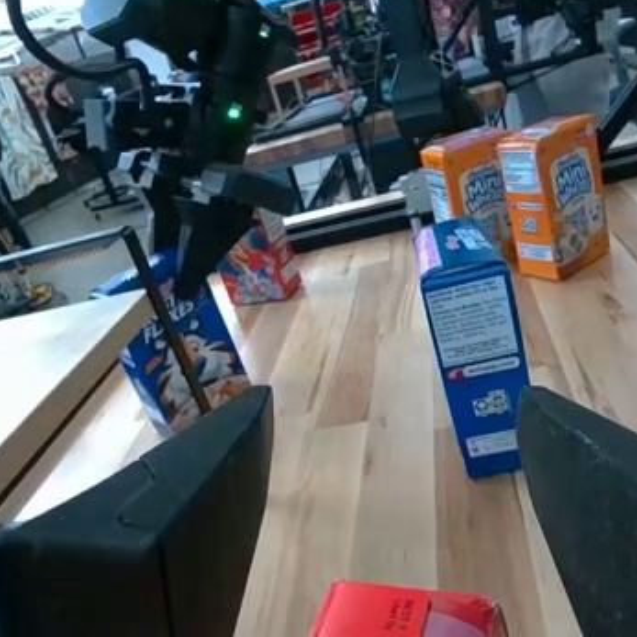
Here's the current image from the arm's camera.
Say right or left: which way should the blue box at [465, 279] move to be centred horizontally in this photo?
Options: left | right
left
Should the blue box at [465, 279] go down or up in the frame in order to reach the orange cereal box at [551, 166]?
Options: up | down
up
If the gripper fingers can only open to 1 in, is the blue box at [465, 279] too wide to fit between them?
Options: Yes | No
Yes
